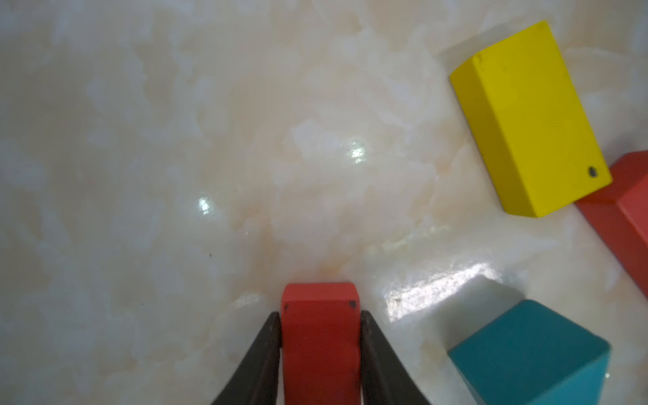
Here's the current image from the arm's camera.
**sideways move needed to align with the yellow block seen at (529,118)? In mm, please. Reply in plain English.**
I'd say 71 mm to the right.

**Are the gripper fingertips closer than 30 mm to the red block seen at (320,357)? Yes or no?**
Yes.

**fingertips to the yellow block seen at (529,118), forward component along the approach axis only? In mm, please. Reply in plain English.**
About 17 mm.

